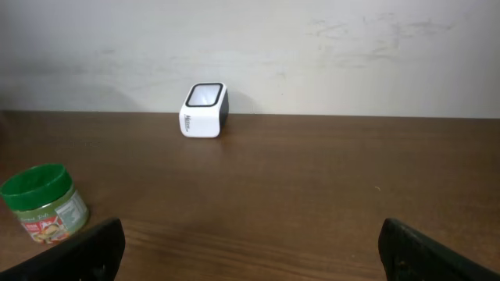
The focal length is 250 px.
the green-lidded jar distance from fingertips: 31.1 cm
